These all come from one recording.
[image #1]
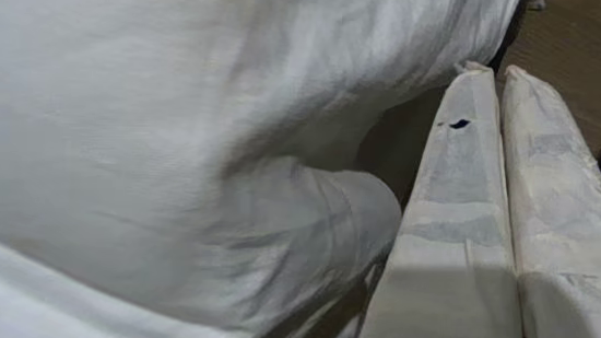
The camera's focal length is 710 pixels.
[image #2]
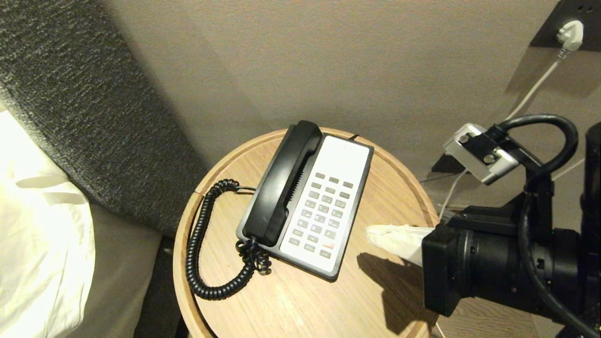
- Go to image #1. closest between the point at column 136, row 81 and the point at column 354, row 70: point at column 136, row 81
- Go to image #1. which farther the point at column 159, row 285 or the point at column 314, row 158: point at column 314, row 158
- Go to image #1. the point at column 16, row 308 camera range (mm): 214
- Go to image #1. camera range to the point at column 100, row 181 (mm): 179
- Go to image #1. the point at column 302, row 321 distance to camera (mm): 246
